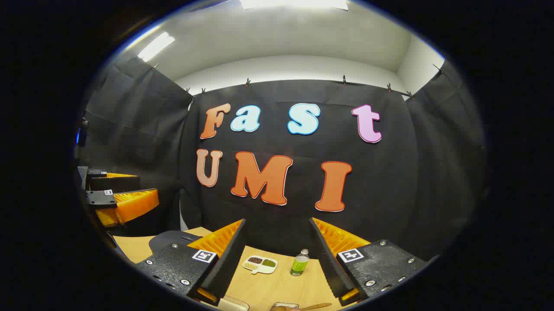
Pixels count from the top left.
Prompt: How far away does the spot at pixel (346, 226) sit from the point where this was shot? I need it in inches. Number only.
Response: 24.4

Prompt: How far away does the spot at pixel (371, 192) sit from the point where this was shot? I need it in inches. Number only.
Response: 24.7

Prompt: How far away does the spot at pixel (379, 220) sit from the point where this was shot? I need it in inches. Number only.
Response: 22.2

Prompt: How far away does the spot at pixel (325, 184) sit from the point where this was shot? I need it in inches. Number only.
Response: 27.9

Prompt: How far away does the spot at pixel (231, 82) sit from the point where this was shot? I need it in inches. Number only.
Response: 46.0

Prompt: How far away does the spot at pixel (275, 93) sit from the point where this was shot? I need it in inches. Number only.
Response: 36.7

